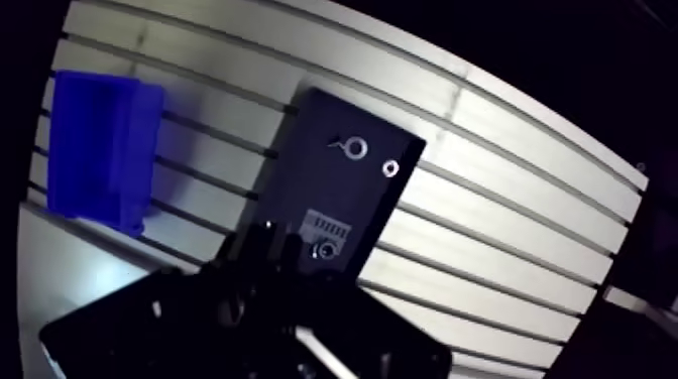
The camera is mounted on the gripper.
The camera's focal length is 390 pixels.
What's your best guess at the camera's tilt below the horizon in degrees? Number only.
77

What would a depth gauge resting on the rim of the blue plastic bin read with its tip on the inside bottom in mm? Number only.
73

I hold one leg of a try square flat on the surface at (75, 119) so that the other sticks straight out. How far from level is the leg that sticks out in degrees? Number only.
8

